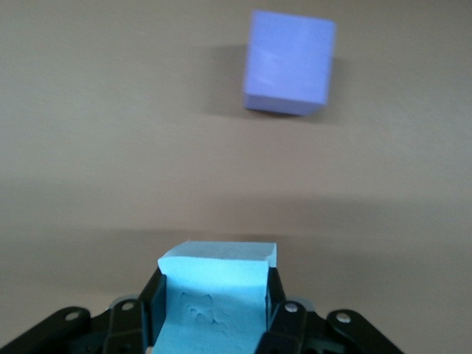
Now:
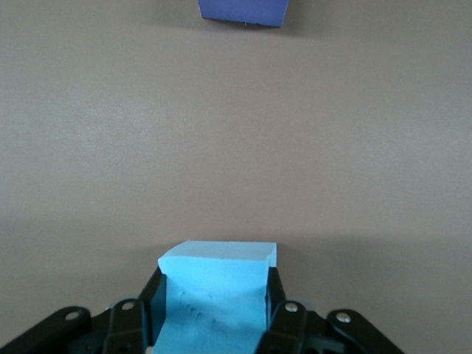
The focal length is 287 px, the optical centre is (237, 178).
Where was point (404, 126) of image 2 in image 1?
[395, 190]
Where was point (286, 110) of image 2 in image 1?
[308, 180]
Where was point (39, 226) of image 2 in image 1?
[128, 268]
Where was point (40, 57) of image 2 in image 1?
[120, 142]
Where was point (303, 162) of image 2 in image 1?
[320, 219]
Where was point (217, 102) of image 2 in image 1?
[256, 176]
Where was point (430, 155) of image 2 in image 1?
[412, 212]
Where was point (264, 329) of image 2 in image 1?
moved
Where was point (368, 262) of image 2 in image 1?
[364, 287]
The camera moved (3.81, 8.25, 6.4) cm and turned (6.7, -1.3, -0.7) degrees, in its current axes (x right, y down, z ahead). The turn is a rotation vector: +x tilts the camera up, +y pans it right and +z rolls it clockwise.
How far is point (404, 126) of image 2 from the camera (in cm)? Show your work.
Match in image 1: (395, 190)
Lens distortion: small
Without the rotation = (395, 190) rotated by (-6.7, 1.3, 0.7) degrees = (405, 226)
Parallax in y = 226 − 126 = 100 px
Pixels from centre = 226 − 178 = 48 px
Depth = (focal length × move down − pixels from centre × move ahead) ÷ parallax = (287 × 8.25 − 48 × 6.4) ÷ 100 = (2367.75 − 307.2) ÷ 100 = 2060.55 ÷ 100 = 20.6 cm
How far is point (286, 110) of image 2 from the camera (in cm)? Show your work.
Match in image 1: (308, 180)
Lens distortion: small
Without the rotation = (308, 180) rotated by (-6.7, 1.3, 0.7) degrees = (315, 215)
Parallax in y = 215 − 110 = 105 px
Pixels from centre = 215 − 178 = 37 px
Depth = (focal length × move down − pixels from centre × move ahead) ÷ parallax = (287 × 8.25 − 37 × 6.4) ÷ 105 = (2367.75 − 236.8) ÷ 105 = 2130.95 ÷ 105 = 20.3 cm
